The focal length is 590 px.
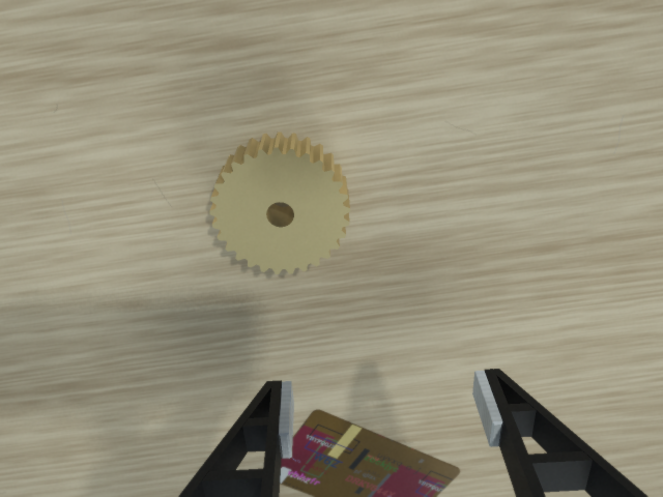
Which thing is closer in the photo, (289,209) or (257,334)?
(289,209)

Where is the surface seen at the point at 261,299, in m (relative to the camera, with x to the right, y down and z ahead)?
(-0.029, 0.022, 0.246)

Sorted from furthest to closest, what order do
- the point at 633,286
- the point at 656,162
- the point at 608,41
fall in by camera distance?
1. the point at 633,286
2. the point at 656,162
3. the point at 608,41

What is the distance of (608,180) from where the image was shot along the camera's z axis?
22.2 centimetres

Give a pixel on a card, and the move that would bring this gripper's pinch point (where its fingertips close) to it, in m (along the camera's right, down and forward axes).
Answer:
(358,463), offset (0.001, 0.073, 0.147)

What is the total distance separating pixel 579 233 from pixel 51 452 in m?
0.265

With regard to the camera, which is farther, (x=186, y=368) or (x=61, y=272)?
(x=186, y=368)

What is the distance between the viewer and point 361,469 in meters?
0.296

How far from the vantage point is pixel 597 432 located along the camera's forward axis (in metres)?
0.287

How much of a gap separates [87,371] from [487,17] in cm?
21.9

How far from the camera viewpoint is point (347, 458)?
29.2 centimetres

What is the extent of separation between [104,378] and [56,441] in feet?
0.163

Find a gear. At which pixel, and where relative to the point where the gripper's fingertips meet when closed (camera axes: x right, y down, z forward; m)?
(290, 183), offset (-0.027, -0.057, 0.056)

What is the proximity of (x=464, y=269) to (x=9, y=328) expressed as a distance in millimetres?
194

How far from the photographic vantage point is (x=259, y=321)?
25.2cm

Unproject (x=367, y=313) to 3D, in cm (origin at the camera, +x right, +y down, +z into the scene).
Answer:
(1.5, 2.8, 25.0)

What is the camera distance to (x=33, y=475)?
296mm

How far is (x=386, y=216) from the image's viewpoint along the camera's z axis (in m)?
0.228

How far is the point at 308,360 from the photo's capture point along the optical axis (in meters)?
0.263
